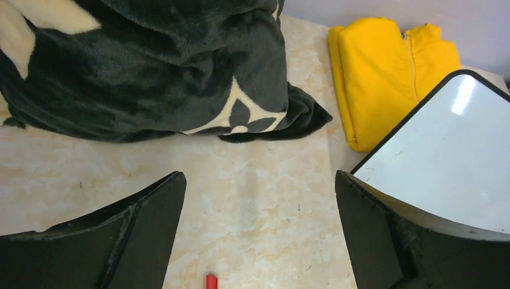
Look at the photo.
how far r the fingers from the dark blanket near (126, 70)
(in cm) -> 16.5
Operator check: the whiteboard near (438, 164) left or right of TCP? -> right
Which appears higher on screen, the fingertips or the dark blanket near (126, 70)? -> the dark blanket near (126, 70)
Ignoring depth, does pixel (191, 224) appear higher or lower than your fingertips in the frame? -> lower
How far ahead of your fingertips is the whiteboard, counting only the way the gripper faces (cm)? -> 12.4
